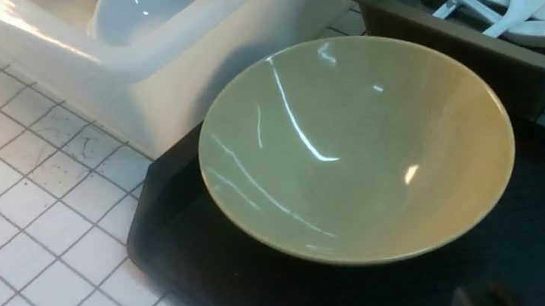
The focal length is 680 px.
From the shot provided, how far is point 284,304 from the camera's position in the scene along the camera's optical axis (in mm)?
488

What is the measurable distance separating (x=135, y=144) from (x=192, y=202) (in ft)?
0.289

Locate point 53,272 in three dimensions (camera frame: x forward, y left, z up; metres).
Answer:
(0.536, 0.173, -0.094)

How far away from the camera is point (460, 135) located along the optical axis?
0.498 m

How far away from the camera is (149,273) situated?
0.514m

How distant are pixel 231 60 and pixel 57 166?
18.4 cm

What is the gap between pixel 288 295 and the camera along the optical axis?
494 mm

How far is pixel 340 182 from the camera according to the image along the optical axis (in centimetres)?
54.5

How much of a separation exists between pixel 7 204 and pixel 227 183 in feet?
0.731

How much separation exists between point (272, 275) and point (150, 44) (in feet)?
0.621

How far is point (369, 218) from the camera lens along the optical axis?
1.698 ft

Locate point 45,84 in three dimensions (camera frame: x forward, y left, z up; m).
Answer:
(0.665, 0.222, 0.067)

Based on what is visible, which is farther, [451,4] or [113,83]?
[451,4]

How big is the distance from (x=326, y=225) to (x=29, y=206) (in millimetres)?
258

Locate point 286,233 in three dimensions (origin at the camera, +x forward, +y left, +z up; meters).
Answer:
(0.488, -0.010, -0.057)

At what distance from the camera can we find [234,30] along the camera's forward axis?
1.819 feet

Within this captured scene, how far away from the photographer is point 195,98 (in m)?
0.564

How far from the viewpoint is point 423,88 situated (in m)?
0.523

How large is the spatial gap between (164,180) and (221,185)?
0.076 m
